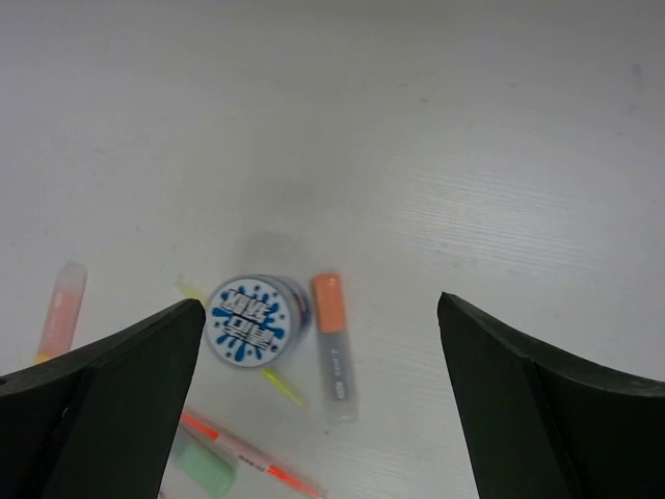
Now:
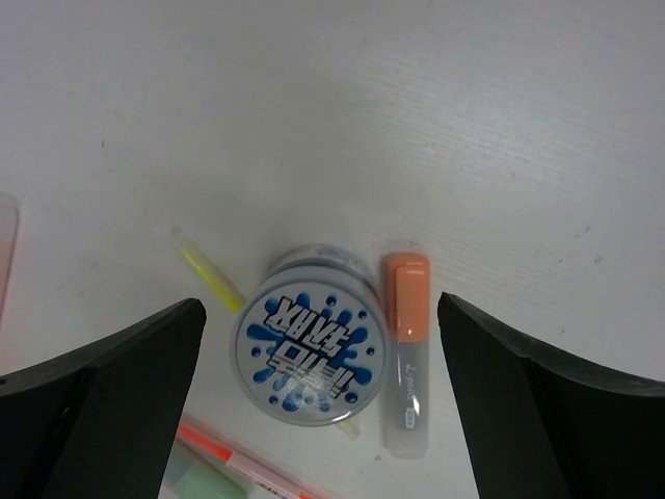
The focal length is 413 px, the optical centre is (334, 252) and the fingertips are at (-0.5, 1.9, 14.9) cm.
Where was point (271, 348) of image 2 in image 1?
[225, 321]
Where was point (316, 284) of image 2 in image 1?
[250, 280]
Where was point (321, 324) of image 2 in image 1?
[252, 303]
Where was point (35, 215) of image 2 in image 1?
[95, 276]
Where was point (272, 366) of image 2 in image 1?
[226, 332]
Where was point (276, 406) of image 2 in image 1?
[231, 359]
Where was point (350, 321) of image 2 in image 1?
[268, 299]
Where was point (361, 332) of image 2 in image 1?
[275, 305]
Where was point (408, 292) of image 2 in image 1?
[326, 296]
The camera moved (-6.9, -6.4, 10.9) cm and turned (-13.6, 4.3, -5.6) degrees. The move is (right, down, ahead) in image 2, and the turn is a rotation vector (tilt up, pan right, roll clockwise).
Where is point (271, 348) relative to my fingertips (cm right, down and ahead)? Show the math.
Match in image 1: (225, 321)
Lens distortion: small
Corrected for the turn = (225, 321) rotated by (13.6, -4.3, 5.6) degrees = (191, 210)
Disparity in y = 210 - 348 = -138 px
Pixels from centre = 210 - 252 = -42 px
Depth = (focal length * move down - pixels from centre * move ahead) / disparity = (413 * (-6.4) - (-42) * 10.9) / (-138) = (-2643.2 - (-457.8)) / (-138) = -2185.4 / (-138) = 15.8 cm
Right of the camera = (x - centre x) * depth / focal length = (271 - 334) * 15.8 / 413 = -2.4 cm
Down from the camera = (y - centre y) * depth / focal length = (348 - 252) * 15.8 / 413 = 3.7 cm
Offset = (right, down, depth) - fingertips = (-2.4, 3.7, 15.8) - (-0.5, 1.9, 14.9) = (-1.9, 1.8, 0.9) cm
If I closed now, would that point be between the fingertips? maybe
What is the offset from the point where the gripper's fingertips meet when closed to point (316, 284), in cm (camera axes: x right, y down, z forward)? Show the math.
Match in image 1: (250, 280)
Lens distortion: small
Corrected for the turn = (250, 280) rotated by (13.6, -4.3, 5.6) degrees = (218, 171)
Disparity in y = 171 - 284 = -113 px
Pixels from centre = 171 - 252 = -81 px
Depth = (focal length * move down - pixels from centre * move ahead) / disparity = (413 * (-6.4) - (-81) * 10.9) / (-113) = (-2643.2 - (-882.9)) / (-113) = -1760.3 / (-113) = 15.6 cm
Right of the camera = (x - centre x) * depth / focal length = (316 - 334) * 15.6 / 413 = -0.7 cm
Down from the camera = (y - centre y) * depth / focal length = (284 - 252) * 15.6 / 413 = 1.2 cm
Offset = (right, down, depth) - fingertips = (-0.7, 1.2, 15.6) - (-0.5, 1.9, 14.9) = (-0.2, -0.7, 0.7) cm
If I closed now, would that point be between the fingertips? maybe
